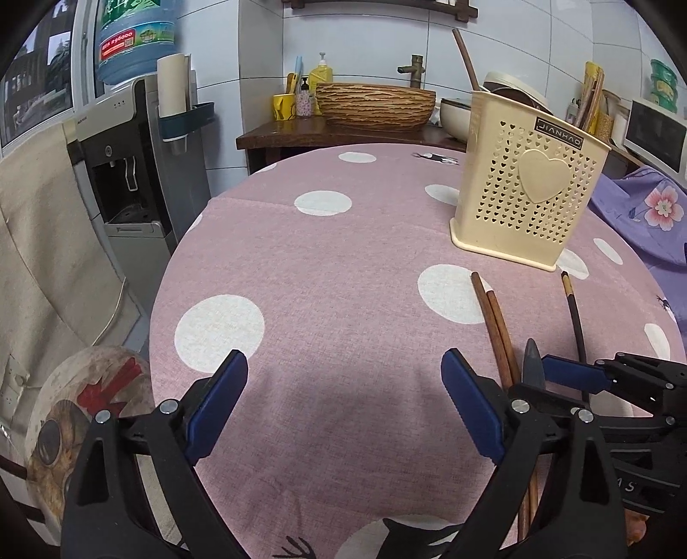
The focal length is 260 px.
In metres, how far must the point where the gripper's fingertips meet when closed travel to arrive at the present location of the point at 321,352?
0.037

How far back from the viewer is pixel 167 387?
5.21 inches

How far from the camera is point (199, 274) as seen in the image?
0.213 m

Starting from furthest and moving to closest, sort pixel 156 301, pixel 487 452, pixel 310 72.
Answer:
pixel 310 72 > pixel 156 301 > pixel 487 452

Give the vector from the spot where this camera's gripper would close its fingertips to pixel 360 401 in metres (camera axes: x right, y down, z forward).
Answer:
(0.010, 0.035, 0.007)

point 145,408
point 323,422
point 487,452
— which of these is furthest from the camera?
point 145,408

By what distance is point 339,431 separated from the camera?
124 mm

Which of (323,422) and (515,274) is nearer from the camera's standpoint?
(323,422)

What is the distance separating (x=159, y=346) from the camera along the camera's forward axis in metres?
0.154

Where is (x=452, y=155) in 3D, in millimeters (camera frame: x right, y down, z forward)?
(250, -279, 525)

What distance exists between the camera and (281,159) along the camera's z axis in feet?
2.327

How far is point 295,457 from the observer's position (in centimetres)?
11.2

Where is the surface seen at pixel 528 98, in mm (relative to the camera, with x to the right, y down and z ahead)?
(657, -634, 597)

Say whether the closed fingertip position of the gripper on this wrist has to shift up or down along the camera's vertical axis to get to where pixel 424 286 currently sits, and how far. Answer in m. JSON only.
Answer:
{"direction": "up", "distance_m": 0.028}

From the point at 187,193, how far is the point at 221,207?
548 mm

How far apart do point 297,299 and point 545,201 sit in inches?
9.39

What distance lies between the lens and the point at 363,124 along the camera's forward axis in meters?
0.650

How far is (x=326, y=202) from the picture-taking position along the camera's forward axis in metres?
0.312

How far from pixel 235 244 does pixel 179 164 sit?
2.001 feet

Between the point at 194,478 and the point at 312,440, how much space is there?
3.54 inches

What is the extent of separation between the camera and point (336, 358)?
0.520 ft

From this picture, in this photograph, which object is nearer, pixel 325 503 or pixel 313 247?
pixel 325 503

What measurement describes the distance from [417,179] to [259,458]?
40.2 cm

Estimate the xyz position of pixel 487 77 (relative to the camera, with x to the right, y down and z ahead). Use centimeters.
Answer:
(55.1, -76.4, 67.9)

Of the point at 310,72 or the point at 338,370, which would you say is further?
the point at 310,72

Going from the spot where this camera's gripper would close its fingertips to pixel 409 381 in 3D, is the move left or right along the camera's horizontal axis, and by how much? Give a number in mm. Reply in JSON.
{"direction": "right", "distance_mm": 40}

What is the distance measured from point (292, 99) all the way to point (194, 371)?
3.211ft
